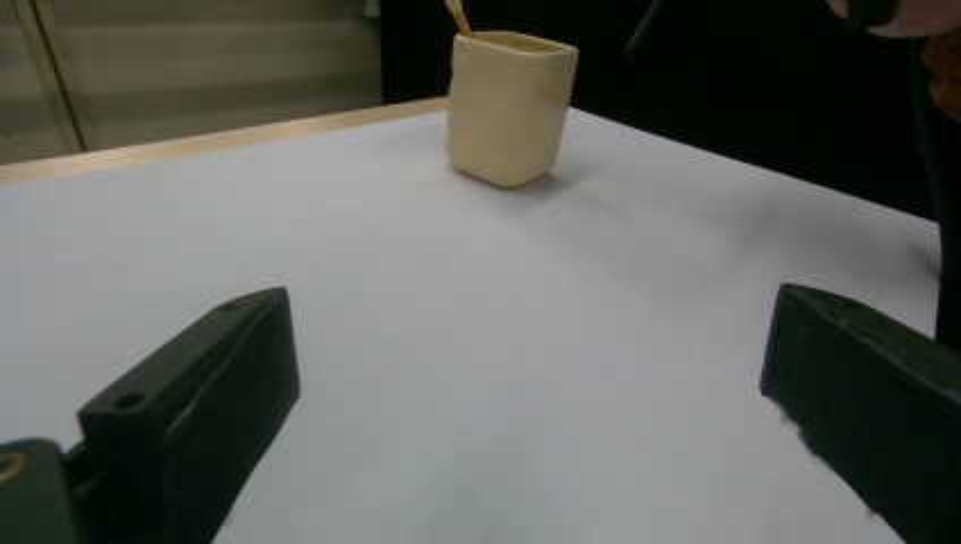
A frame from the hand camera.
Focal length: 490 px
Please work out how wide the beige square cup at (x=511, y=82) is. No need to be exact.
4 inches
